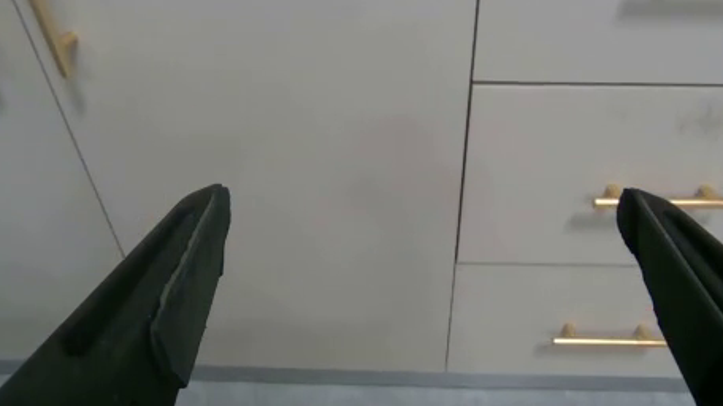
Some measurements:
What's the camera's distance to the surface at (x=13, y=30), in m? 0.457
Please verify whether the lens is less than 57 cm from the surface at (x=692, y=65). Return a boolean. true
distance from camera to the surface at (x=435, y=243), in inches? 21.3
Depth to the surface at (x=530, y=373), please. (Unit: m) 0.653
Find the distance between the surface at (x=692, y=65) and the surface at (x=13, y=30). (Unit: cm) 56.9
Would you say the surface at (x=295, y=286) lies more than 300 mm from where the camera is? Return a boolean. true
